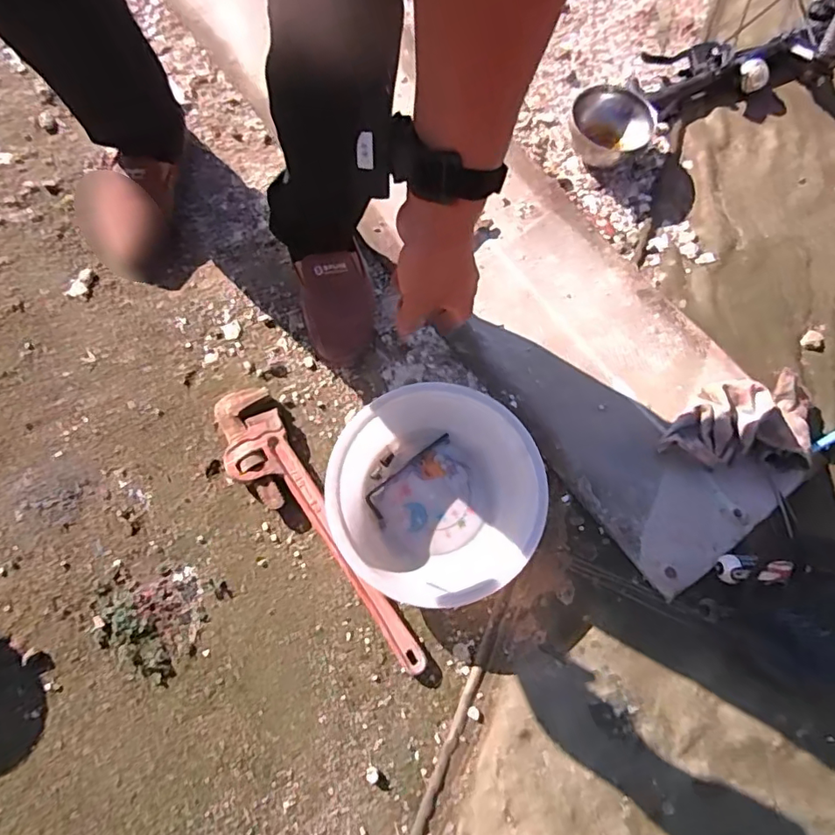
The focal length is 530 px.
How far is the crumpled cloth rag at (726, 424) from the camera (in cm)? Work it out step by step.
Endpoints: (661, 438), (812, 438)
Real size: about 19.3 cm
Apparent size = 812 - 661 = 151 px
Depth = focal length * real size / apparent size = 530 * 19.3 / 151 = 67.7 cm
